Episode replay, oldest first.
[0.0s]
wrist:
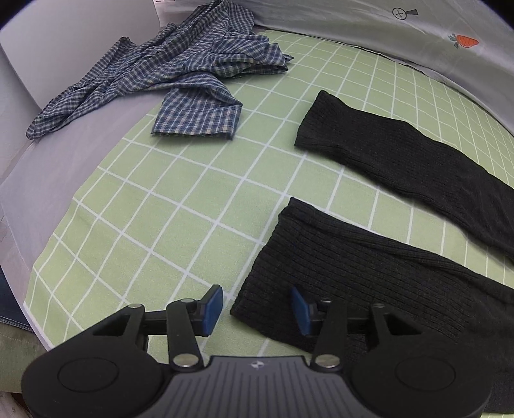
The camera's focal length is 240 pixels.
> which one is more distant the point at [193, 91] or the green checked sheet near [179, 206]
The point at [193, 91]
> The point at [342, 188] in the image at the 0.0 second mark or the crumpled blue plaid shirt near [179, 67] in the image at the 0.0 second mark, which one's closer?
The point at [342, 188] in the image at the 0.0 second mark
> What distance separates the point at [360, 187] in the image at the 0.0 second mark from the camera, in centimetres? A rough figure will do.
About 21 centimeters
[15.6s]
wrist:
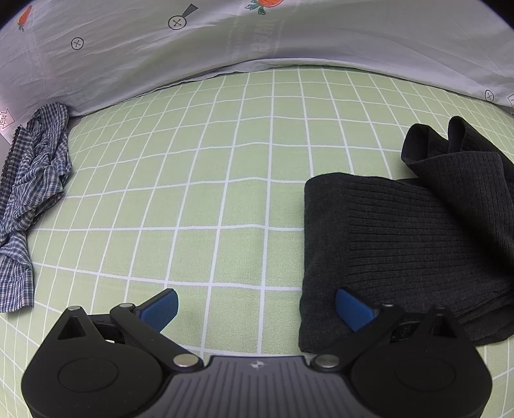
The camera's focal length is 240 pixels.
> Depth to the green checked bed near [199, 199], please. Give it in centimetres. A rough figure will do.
About 21 centimeters
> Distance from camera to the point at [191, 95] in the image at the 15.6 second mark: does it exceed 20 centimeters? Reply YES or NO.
YES
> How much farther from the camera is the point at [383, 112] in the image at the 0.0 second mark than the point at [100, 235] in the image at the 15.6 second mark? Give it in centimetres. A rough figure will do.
4 centimeters
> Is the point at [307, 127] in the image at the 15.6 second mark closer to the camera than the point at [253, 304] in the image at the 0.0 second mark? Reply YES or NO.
NO
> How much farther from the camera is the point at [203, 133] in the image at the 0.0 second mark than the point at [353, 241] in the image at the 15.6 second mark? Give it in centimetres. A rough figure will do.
8 centimeters
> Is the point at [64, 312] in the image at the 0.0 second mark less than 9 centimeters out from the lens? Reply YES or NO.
NO
